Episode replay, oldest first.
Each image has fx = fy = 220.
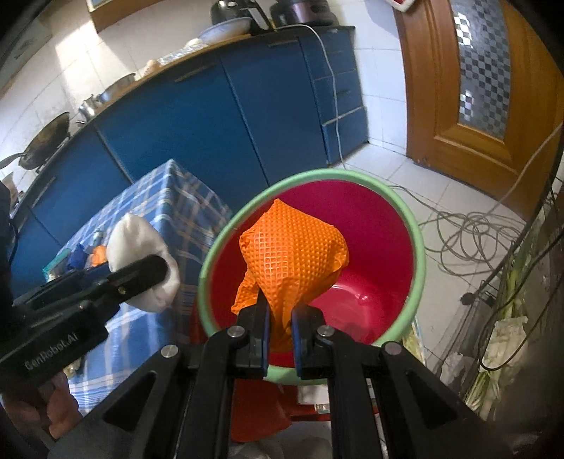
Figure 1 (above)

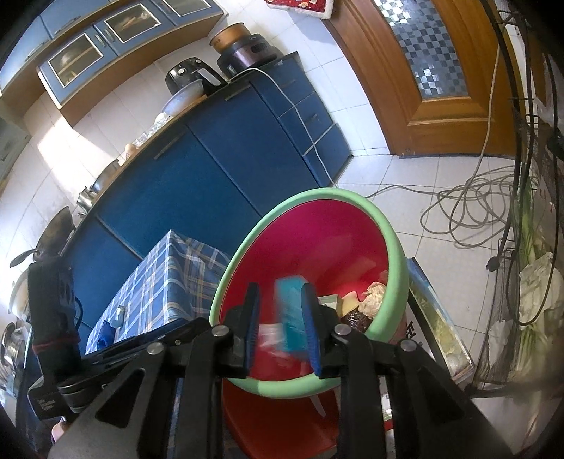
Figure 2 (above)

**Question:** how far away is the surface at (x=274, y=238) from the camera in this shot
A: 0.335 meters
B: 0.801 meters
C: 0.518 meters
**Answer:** A: 0.335 meters

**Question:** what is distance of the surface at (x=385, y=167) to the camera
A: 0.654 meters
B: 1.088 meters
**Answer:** B: 1.088 meters

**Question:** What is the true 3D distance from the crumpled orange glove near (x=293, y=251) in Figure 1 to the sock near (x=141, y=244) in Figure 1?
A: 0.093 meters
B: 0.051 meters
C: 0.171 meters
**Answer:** A: 0.093 meters

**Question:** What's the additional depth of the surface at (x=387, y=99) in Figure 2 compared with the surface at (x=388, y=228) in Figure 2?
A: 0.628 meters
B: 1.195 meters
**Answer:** A: 0.628 meters

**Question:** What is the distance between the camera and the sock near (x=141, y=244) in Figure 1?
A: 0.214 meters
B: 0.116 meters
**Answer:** B: 0.116 meters

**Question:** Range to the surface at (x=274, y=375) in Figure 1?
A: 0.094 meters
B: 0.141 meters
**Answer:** B: 0.141 meters

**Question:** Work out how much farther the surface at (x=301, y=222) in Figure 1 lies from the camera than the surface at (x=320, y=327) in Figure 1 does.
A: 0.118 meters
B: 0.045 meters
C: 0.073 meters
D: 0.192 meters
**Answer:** B: 0.045 meters

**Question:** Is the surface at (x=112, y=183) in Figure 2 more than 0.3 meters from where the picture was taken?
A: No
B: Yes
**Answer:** B: Yes

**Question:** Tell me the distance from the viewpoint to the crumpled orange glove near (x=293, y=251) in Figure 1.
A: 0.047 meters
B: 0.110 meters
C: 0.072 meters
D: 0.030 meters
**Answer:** B: 0.110 meters

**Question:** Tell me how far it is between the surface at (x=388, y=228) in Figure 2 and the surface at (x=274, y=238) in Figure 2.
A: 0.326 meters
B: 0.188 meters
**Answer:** B: 0.188 meters

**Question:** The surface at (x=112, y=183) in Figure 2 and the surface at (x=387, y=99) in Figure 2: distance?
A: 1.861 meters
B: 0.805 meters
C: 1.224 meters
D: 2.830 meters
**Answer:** C: 1.224 meters

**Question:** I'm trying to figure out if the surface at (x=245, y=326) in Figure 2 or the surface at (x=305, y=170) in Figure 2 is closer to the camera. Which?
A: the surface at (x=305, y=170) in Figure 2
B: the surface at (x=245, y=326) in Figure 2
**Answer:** B: the surface at (x=245, y=326) in Figure 2

